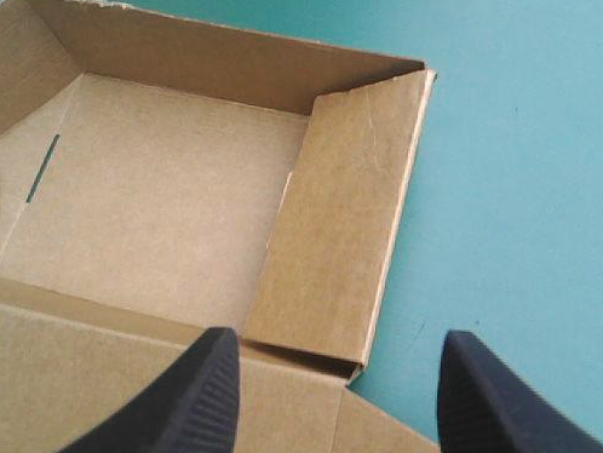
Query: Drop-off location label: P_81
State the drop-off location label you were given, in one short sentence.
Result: The drop-off location label is P_81.
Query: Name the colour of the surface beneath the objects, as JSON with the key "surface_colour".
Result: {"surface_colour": "teal"}
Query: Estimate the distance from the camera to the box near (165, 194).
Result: Depth: 0.443 metres.
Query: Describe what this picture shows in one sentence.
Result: An open, empty-looking cardboard box sits on a teal surface, with two dark gripper fingers at the bottom edge of the view.
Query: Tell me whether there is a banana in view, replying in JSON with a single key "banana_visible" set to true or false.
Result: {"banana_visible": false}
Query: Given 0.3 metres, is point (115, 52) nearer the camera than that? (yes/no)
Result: No.
